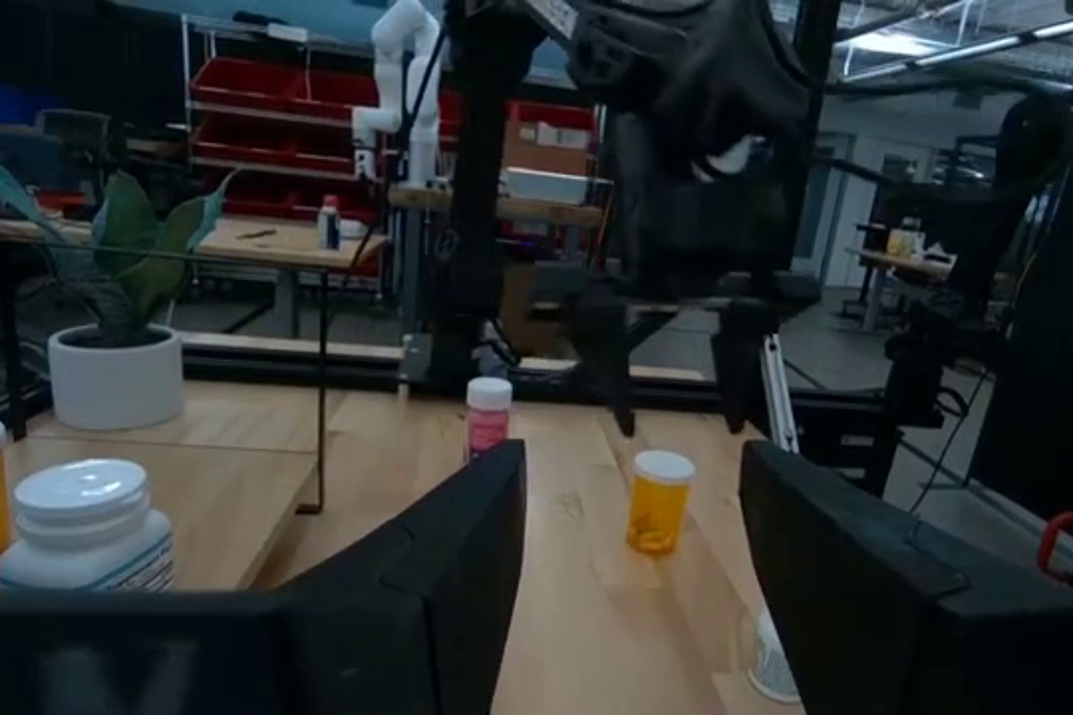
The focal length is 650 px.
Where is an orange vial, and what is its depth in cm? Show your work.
Location: (664, 469)
Edges: (654, 552), (667, 451)
Size in pixels = √((667 − 654)² + (552 − 451)²) = 102 px
Physical size ≈ 7.5 cm
Distance from the camera = focal length × physical size ÷ size in pixels = 650 × 7.5 ÷ 102 = 47.8 cm
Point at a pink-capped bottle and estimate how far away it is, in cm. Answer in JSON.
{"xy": [487, 388], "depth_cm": 56.0}
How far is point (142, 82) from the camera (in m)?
3.860
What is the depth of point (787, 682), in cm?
35.7
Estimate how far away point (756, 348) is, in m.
0.393
